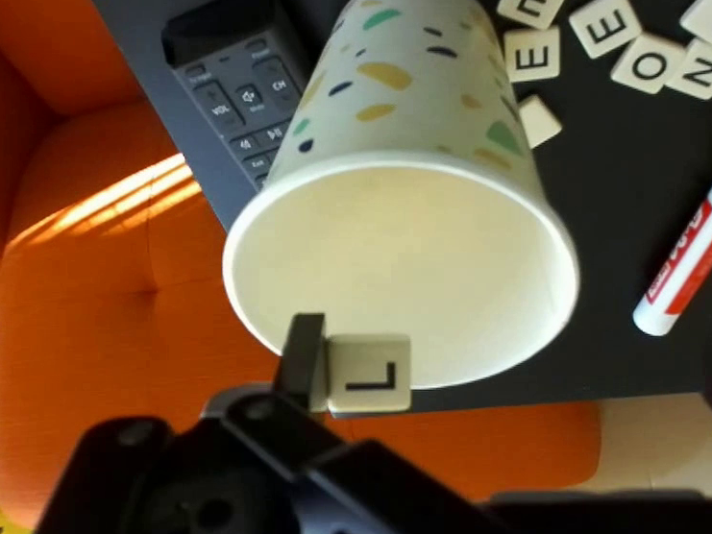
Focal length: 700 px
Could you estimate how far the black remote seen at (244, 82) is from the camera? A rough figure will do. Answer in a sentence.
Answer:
It's roughly 24 cm from the lens.
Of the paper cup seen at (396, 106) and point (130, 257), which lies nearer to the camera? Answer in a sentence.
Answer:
It's the paper cup seen at (396, 106).
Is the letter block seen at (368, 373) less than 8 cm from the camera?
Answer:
No
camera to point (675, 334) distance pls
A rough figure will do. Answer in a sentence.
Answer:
I'd say 36 cm.
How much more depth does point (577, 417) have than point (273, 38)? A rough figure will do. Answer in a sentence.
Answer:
The gap is 35 cm.
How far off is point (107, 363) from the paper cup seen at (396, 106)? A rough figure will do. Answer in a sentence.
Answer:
That's roughly 59 cm.
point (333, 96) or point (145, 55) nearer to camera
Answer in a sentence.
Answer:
Point (333, 96) is in front.
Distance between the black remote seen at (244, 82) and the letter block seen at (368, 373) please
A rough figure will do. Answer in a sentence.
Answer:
It's about 13 cm.
